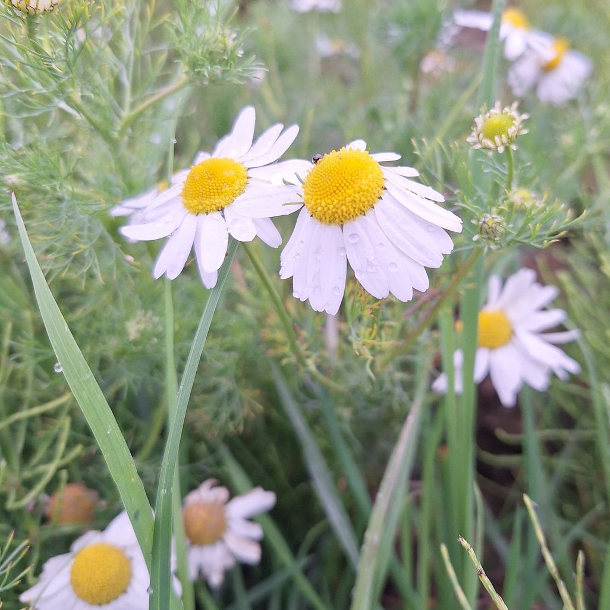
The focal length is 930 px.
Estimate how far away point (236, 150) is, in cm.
17.4
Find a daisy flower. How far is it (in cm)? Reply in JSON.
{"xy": [220, 200], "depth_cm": 16.5}
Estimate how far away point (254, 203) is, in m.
0.16
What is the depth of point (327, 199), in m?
0.16
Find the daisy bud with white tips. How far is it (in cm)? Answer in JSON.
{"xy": [497, 128], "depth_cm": 16.2}
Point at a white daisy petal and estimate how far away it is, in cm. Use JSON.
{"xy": [425, 208], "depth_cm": 15.8}
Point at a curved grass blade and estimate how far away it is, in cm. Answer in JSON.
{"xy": [89, 399], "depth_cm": 16.1}
